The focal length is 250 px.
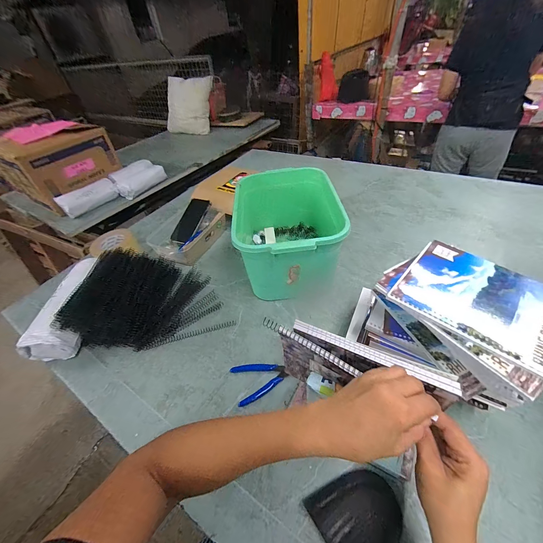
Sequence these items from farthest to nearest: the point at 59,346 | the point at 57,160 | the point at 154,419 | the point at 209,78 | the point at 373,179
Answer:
the point at 209,78
the point at 57,160
the point at 373,179
the point at 59,346
the point at 154,419

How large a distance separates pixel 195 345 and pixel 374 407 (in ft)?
1.381

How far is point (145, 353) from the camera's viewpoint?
561 millimetres

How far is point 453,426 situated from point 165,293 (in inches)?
24.14

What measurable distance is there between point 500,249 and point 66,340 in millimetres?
1070

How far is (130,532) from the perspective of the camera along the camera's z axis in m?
0.231

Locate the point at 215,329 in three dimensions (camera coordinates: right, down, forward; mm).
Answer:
(-129, 134, 578)

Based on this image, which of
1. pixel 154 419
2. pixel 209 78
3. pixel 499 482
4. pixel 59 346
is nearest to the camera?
pixel 499 482

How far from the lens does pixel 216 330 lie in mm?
575

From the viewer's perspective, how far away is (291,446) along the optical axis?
24.0 cm

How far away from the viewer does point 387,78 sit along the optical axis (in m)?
1.673

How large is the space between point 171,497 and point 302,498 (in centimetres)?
20.5

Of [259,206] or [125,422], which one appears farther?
[259,206]

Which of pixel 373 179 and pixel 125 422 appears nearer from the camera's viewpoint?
pixel 125 422

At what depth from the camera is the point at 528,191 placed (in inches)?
32.73

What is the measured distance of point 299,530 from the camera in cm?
33.7

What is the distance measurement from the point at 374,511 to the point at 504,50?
208.4 cm

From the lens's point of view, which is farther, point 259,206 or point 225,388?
point 259,206

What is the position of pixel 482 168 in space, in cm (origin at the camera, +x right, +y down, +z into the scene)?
(130.0, -63.7, 153.9)

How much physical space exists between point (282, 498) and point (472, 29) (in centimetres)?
219.0

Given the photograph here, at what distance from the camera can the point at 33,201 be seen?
1.971m

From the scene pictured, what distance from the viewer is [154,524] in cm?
24.8

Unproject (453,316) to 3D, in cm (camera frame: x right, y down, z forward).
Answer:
(22.8, 5.6, 31.3)
